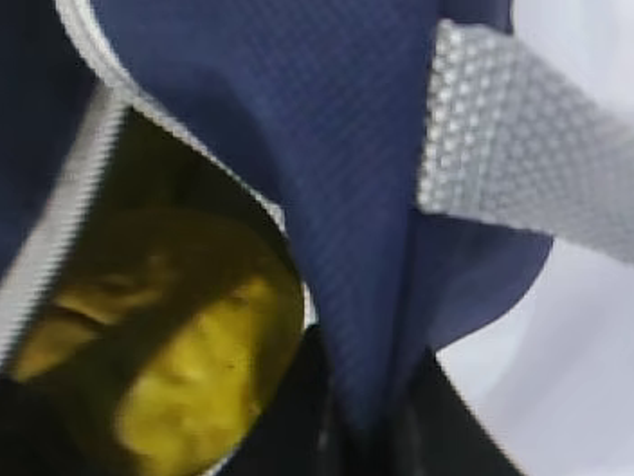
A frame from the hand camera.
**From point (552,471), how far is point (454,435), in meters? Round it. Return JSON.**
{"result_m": 0.27}

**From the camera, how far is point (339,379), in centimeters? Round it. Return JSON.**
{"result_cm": 10}

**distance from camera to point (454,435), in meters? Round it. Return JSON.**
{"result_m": 0.09}

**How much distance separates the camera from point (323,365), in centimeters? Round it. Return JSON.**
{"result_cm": 10}

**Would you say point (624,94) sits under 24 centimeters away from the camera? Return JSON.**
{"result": false}

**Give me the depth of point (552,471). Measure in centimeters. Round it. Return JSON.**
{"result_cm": 34}

